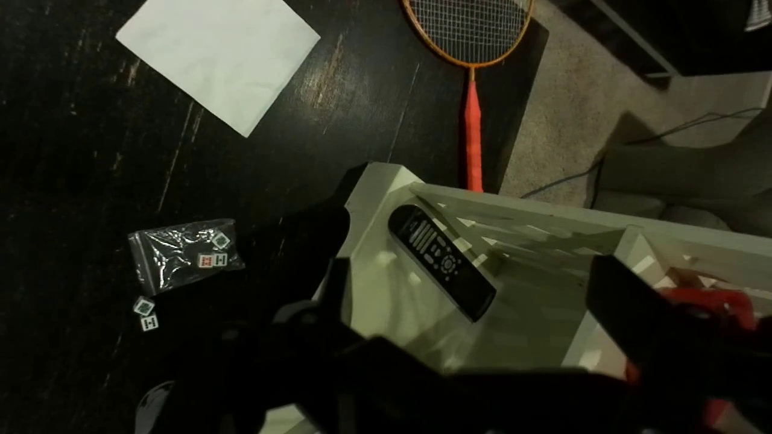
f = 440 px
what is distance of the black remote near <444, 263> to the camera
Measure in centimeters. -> 61.2 cm
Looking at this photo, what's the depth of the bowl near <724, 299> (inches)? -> 13.3 in
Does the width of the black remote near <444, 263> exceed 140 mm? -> No
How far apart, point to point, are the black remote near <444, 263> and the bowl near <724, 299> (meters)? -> 0.328 m
